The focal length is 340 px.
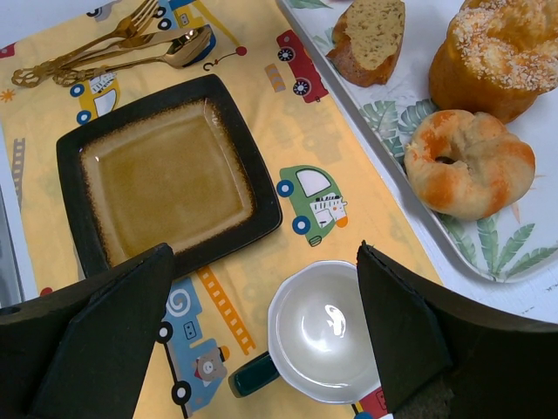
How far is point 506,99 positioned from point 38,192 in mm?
478

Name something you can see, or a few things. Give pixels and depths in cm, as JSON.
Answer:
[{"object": "dark square plate", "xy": [166, 175], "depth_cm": 36.2}, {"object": "white cup", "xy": [327, 336], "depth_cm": 30.0}]

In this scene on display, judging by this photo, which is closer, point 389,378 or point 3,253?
point 389,378

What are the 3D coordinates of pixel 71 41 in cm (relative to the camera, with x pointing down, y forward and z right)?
(-22.2, 43.3, -26.6)

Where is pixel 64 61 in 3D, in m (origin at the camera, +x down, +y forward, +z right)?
(-0.191, 0.421, -0.267)

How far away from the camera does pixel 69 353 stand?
7.5cm

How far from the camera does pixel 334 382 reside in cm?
20.6

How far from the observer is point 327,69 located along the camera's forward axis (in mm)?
389

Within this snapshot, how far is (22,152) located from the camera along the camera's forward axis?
39.1 cm

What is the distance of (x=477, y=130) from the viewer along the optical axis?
30.6 centimetres

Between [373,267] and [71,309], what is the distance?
9.5cm

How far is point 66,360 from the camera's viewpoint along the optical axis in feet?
0.24

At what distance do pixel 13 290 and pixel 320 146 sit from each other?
349 millimetres

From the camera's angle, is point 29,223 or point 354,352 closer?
point 354,352

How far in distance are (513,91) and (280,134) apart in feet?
0.71

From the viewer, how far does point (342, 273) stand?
23.2 centimetres

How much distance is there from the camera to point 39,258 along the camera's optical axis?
35.1 centimetres
